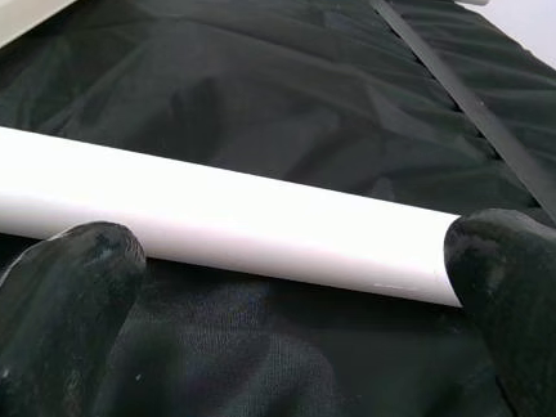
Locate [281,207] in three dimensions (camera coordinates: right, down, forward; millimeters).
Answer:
(1, -1, 153)

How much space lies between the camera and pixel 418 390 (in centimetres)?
14.2

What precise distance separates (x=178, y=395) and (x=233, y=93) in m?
0.169

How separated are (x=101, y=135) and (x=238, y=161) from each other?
5.7 centimetres

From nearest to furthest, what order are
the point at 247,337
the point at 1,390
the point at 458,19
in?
the point at 1,390 → the point at 247,337 → the point at 458,19

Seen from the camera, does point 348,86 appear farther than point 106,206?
Yes

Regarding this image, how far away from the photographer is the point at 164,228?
149 mm

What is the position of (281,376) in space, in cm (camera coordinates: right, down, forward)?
(0.1, 4.3, 13.8)

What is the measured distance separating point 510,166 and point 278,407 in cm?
17.8

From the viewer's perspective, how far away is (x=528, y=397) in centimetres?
7.8

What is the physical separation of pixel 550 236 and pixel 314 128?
6.69 inches

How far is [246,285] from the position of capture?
158 mm

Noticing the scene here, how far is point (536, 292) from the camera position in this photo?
0.076 m

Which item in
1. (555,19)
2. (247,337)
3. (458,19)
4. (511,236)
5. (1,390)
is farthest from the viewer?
(555,19)

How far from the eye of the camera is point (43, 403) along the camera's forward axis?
6.3cm

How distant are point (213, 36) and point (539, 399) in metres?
0.302

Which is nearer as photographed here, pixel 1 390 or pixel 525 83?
pixel 1 390

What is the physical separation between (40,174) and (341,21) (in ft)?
1.142

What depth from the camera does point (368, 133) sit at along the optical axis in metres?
0.247

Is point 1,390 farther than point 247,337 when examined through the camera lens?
No

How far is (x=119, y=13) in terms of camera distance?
1.128 ft

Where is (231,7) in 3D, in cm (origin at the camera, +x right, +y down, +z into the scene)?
(-3.7, -16.2, 40.3)

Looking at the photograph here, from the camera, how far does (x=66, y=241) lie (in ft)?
0.267
